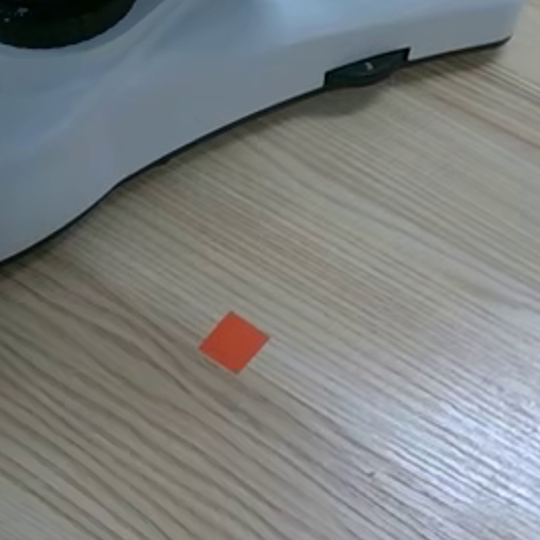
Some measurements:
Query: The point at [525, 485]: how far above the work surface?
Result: 0 mm
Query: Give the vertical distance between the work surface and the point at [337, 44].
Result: 38 mm
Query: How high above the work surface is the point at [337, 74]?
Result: 22 mm
